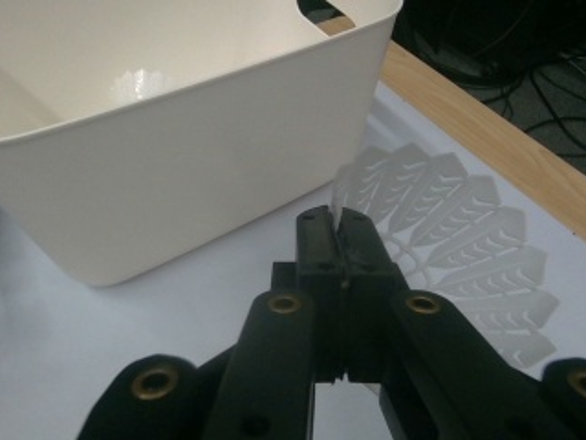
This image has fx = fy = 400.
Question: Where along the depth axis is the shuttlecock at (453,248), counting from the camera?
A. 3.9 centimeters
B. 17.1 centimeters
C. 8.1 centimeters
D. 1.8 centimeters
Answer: B

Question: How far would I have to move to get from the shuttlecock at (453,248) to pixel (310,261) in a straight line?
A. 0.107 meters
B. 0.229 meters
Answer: A

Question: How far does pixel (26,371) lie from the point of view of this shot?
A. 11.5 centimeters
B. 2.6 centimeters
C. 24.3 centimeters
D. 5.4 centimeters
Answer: C

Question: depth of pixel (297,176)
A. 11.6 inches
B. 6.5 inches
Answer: A

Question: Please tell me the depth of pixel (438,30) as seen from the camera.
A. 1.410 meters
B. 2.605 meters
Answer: A

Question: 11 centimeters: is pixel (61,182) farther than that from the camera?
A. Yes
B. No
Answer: A

